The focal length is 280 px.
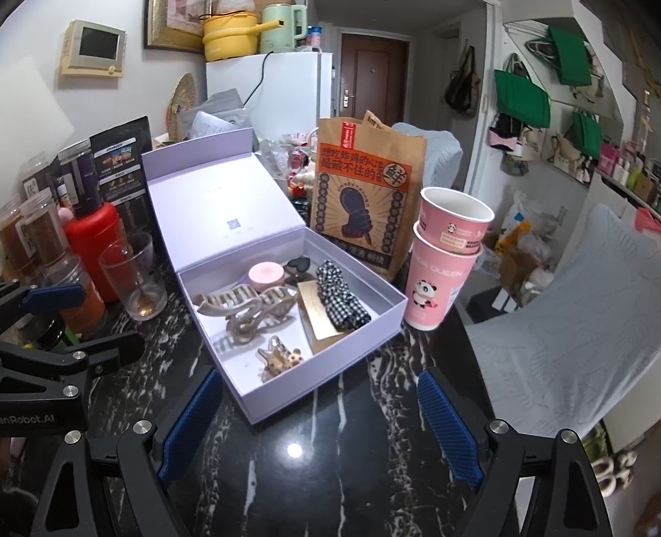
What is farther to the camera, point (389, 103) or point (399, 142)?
point (389, 103)

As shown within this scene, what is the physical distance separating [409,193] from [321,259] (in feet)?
0.57

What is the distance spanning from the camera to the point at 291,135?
905 mm

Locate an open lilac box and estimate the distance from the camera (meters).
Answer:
(327, 375), 0.278 meters

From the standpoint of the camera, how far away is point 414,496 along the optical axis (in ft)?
0.60

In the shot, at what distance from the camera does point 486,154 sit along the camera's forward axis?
1.61m

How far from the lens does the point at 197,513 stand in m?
0.15

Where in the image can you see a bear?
[295,357]

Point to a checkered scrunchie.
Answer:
(340,295)

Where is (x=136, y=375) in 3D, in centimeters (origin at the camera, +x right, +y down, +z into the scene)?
(-24.3, 12.9, 26.4)

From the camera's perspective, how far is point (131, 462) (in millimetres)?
48

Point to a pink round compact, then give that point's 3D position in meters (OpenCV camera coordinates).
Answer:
(265, 273), at (-0.090, 0.007, 0.373)

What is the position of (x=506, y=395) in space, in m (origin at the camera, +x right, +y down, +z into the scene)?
(0.443, 0.304, 0.531)

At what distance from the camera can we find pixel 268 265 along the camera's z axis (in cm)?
38.8

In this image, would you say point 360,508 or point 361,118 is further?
point 361,118

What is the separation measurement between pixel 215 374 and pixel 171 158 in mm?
462

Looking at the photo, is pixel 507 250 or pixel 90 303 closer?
pixel 90 303

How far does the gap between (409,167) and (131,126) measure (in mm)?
470

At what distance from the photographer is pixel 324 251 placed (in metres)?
0.43

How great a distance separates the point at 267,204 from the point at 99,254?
29.0 centimetres

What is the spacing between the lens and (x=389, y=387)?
0.28m
